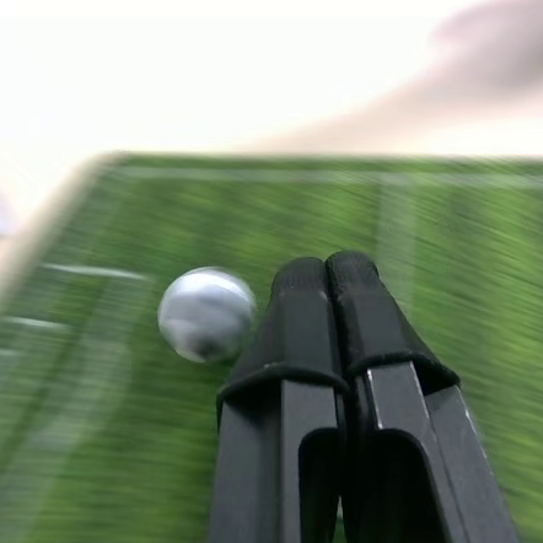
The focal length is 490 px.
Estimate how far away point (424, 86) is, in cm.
21.8
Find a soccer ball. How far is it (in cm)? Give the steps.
Position in the image: (208, 306)
Edges: (184, 356), (226, 273)
Span in the image = sqrt((226 - 184)^2 + (356 - 273)^2) = 93 px
Physical span: about 2.4 cm
Distance = focal length * physical span / span in the image = 490 * 2.4 / 93 = 12.6 cm
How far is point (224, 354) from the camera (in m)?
0.12
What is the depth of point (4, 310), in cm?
15.9
